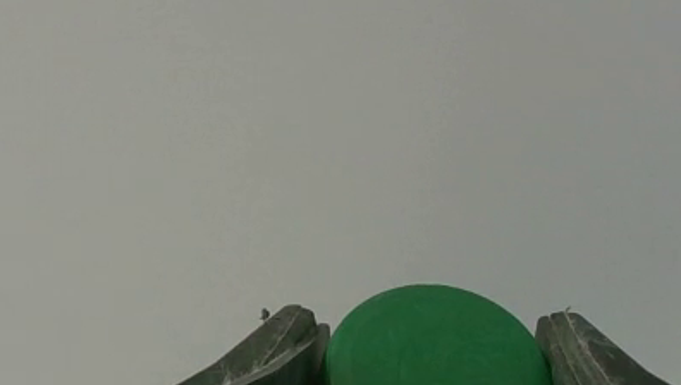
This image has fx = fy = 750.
Which is at less depth: the spot at (317,289) or the spot at (382,349)?
a: the spot at (317,289)
b: the spot at (382,349)
b
Give me the depth of the spot at (255,76).
a: 83.8 cm
b: 40.4 cm
c: 19.5 cm
b
What's the camera's distance to the spot at (155,43)?
a: 21.0 cm
b: 39.9 cm
c: 144.4 cm
d: 75.9 cm
b
From where this photo was taken, how far away is the spot at (644,143)?
a: 6.9 cm
b: 22.5 cm
c: 12.4 cm
d: 40.5 cm
d
Guess how far the spot at (214,232) is from the lens.
a: 22.2 cm
b: 44.3 cm
b
Tell me the distance between the camera and the spot at (494,131).
a: 40.8 cm
b: 19.6 cm
a
